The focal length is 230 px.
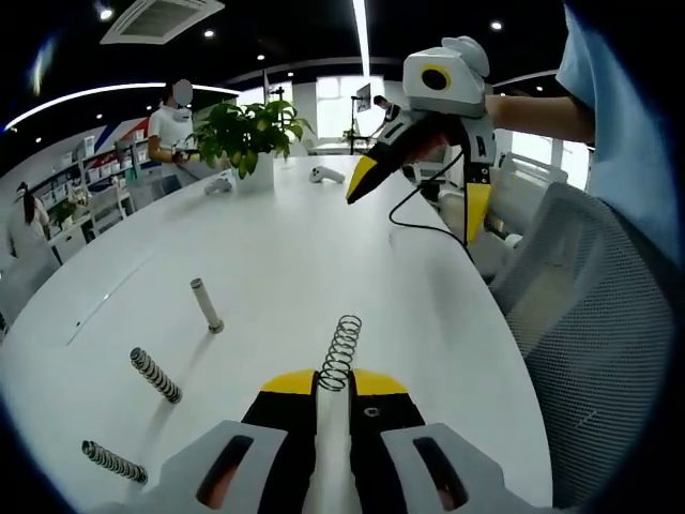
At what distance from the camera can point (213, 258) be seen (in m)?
0.319

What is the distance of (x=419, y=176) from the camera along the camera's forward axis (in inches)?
88.96

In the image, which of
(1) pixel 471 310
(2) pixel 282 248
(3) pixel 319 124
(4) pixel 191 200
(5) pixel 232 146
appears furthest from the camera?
(3) pixel 319 124

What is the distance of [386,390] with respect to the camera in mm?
80

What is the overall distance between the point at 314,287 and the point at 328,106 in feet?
18.811

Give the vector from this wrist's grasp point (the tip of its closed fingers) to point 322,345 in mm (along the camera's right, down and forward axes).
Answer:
(-16, 10, 71)

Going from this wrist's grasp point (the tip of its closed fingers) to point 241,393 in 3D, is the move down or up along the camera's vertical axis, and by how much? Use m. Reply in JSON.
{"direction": "down", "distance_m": 0.040}

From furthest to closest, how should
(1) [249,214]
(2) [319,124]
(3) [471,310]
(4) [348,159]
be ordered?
(2) [319,124], (4) [348,159], (1) [249,214], (3) [471,310]

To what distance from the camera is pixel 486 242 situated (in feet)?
2.943

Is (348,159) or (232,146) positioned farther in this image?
(348,159)

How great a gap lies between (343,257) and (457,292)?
158mm

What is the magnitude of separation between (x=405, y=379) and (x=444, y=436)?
11.4 cm

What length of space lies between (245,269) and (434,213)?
405 mm

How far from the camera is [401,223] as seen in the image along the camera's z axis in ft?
1.360

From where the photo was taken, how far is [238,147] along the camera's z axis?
55.3 cm

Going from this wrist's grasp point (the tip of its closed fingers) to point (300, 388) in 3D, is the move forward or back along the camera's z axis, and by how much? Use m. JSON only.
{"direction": "back", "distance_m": 0.032}

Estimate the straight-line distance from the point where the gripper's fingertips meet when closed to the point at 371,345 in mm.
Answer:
75

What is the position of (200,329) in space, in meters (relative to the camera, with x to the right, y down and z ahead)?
(-0.141, 0.065, 0.196)

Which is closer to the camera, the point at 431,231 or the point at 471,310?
the point at 471,310

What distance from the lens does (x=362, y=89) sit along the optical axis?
7.075ft

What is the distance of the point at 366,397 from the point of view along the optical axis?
7.6cm

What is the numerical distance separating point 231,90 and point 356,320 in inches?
258.35

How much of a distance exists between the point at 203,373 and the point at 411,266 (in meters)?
0.267

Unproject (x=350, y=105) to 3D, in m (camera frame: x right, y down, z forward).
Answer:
(0.320, -3.838, 4.417)

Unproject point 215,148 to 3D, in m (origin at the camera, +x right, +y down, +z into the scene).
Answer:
(-0.381, -0.369, 0.565)

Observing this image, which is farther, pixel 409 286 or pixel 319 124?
pixel 319 124

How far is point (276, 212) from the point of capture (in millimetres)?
482
